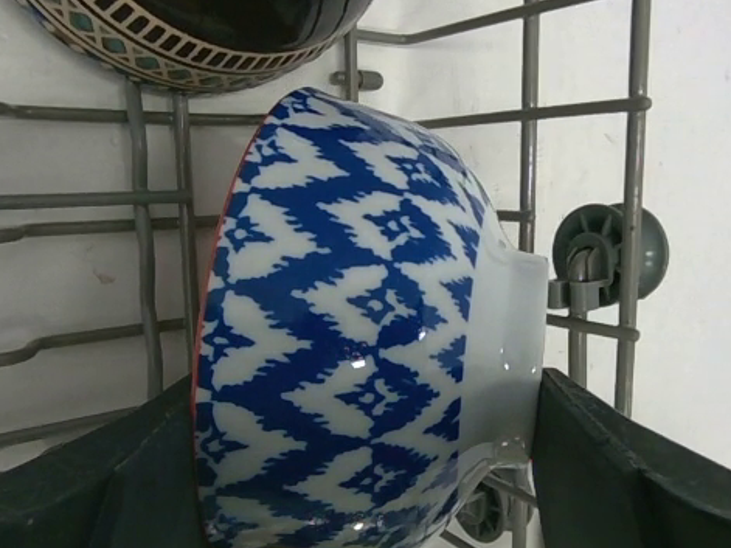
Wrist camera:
Looking through the camera, the surface at (287, 215) is about 4.4 in away.
Looking through the camera, the surface at (708, 134) is about 14.3 in away.
Looking through the camera, the surface at (273, 464) is about 4.3 in away.
Looking through the camera, the surface at (620, 295) is about 6.8 in away.
Looking through the camera, the surface at (706, 427) is about 15.7 in away.
